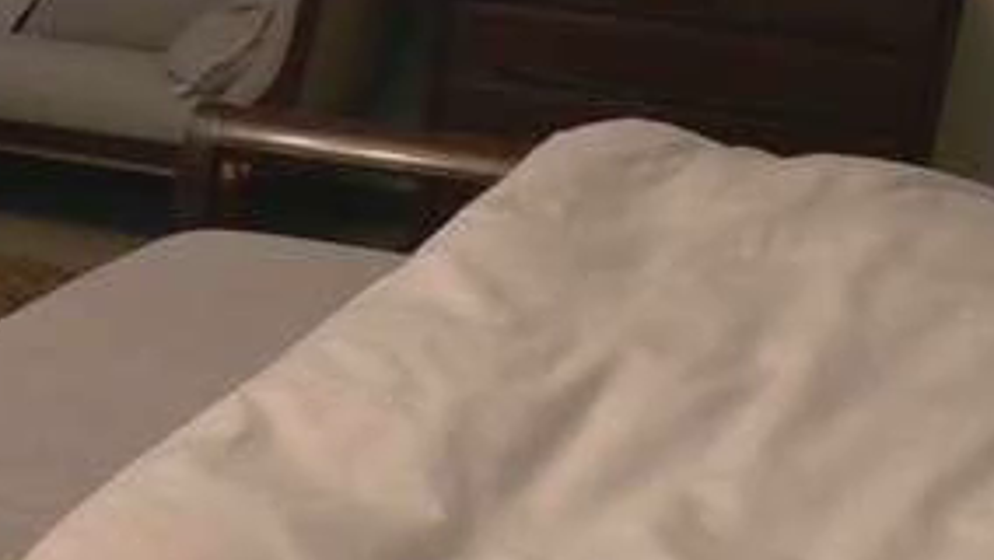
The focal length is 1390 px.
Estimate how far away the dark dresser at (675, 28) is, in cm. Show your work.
Physical size ≈ 110.7 cm
Edges: (434, 16), (952, 42)
Size in the image = √((952 − 434)² + (42 − 16)²) = 519 px
Distance from the camera = focal length × physical size ÷ size in the image = 1390 × 110.7 ÷ 519 = 296.5 cm
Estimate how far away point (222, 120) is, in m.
1.783
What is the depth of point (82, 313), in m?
1.374
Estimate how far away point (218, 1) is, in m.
3.491
